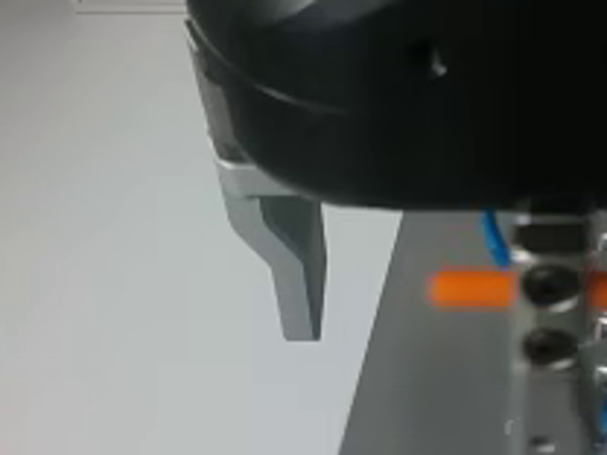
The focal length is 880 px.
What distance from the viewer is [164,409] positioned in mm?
1079

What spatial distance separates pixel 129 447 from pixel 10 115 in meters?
0.867

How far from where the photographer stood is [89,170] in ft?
5.017

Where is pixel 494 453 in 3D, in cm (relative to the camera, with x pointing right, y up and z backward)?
(5.3, -6.4, -24.2)

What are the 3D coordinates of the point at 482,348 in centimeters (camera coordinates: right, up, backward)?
(5.6, -3.8, -27.1)

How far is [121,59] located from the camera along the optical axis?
5.909ft

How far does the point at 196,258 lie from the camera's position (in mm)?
1303

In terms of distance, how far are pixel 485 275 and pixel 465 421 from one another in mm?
190

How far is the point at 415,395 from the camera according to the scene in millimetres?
262

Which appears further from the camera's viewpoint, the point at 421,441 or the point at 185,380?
the point at 185,380

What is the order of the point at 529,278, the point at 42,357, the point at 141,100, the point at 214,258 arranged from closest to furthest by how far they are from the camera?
the point at 529,278, the point at 42,357, the point at 214,258, the point at 141,100

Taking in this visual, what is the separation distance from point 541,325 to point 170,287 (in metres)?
1.211

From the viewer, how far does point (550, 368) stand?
0.072 metres

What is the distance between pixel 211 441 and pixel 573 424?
98.3cm

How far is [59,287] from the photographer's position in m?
1.303

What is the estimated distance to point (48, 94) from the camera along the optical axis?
1738mm
